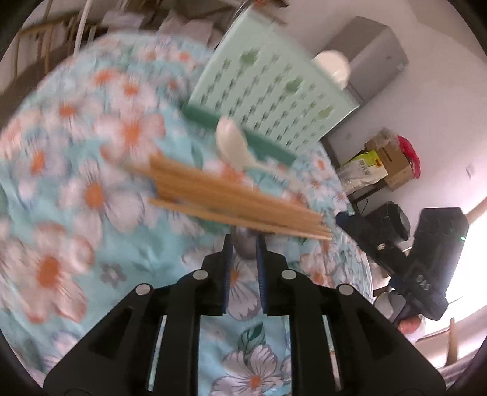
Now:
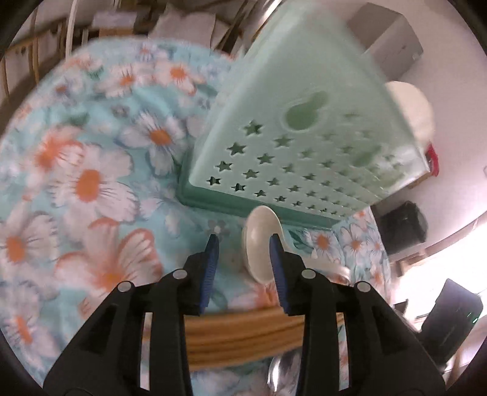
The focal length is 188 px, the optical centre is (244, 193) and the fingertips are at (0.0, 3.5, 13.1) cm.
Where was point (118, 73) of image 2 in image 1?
[145, 50]
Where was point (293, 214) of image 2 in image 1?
[255, 137]
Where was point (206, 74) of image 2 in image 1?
[203, 60]
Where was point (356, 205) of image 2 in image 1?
[304, 135]
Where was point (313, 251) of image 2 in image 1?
[274, 175]
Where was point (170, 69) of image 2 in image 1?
[179, 52]
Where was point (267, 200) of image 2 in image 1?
[235, 120]
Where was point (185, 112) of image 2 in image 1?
[188, 76]
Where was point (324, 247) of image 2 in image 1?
[283, 170]
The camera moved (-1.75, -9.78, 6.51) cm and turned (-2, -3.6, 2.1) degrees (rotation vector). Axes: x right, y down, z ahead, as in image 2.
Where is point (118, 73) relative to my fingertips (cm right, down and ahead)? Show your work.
In image 1: (145, 50)
Lens distortion: too large to triangulate
Depth ≈ 13.6 cm
Right of the camera ≈ -13.6 cm
Down from the camera ≈ -13.0 cm
From the fingertips = (right, down, depth) − fingertips = (-13.6, -13.0, 13.6) − (0.0, 3.5, 13.1) = (-13.6, -16.5, 0.5) cm
Between the fingers? no
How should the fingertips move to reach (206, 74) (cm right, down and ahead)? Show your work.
In image 1: (203, 60)
Lens distortion: too large to triangulate
Depth ≈ 20.2 cm
Right of the camera ≈ -4.9 cm
Down from the camera ≈ -15.3 cm
From the fingertips = (right, down, depth) − fingertips = (-4.9, -15.3, 20.2) − (0.0, 3.5, 13.1) = (-4.9, -18.8, 7.1) cm
Between the fingers? no
